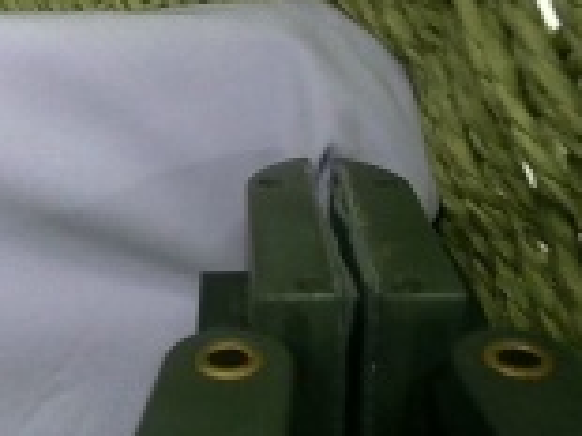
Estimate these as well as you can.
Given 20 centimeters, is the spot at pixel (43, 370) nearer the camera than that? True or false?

True

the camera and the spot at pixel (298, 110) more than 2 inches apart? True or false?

True

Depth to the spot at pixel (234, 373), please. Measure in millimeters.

It's 71 millimeters away.

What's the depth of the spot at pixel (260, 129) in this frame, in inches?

Estimated at 4.7 inches.

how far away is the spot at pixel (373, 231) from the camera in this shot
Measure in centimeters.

8.9 centimeters.

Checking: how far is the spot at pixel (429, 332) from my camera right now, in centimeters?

7.9 centimeters from the camera.

